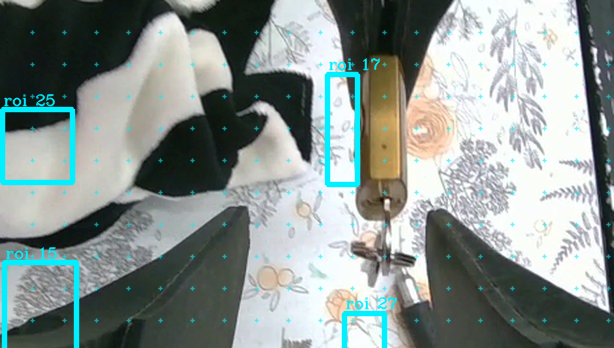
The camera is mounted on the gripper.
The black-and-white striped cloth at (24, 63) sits 251 mm from the camera.
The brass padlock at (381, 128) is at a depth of 127 mm.
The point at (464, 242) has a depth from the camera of 114 mm.
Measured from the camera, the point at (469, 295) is 91 mm away.
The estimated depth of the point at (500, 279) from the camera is 95 mm.
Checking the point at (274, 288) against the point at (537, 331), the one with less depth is the point at (537, 331).
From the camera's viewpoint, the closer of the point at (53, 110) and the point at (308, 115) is the point at (53, 110).
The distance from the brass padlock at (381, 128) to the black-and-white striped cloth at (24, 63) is 191 mm.
